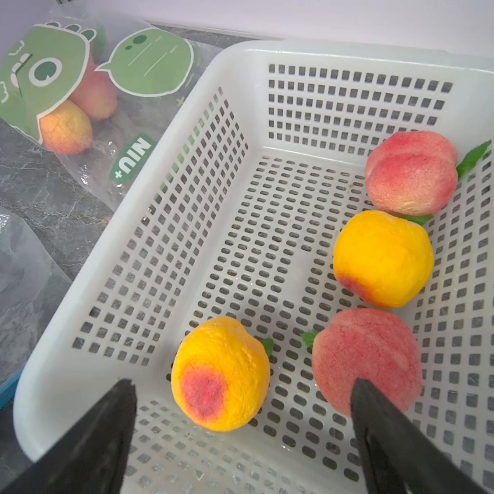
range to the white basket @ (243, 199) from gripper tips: 10 in.
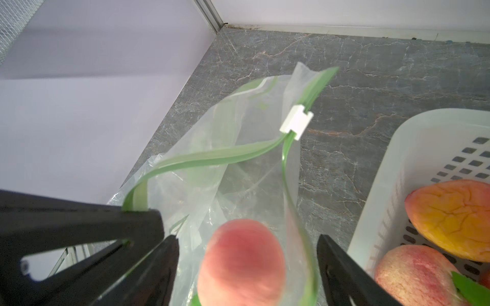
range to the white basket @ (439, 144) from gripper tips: 8 in.
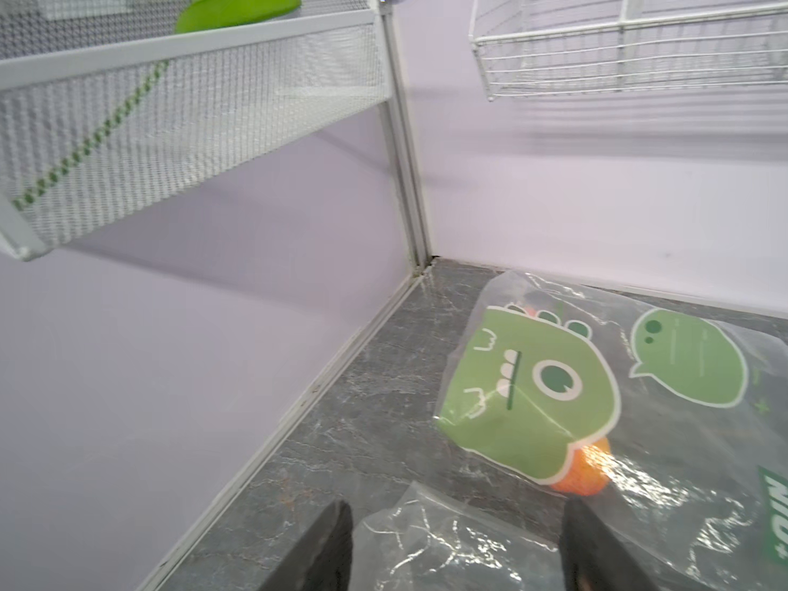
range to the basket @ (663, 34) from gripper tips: 13 in.
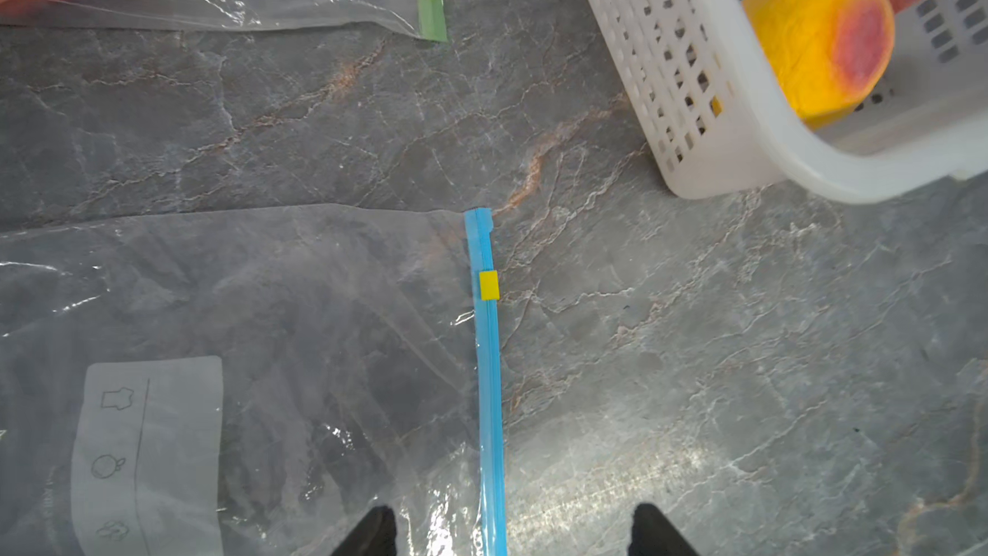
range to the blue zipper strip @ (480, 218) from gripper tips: 6 in.
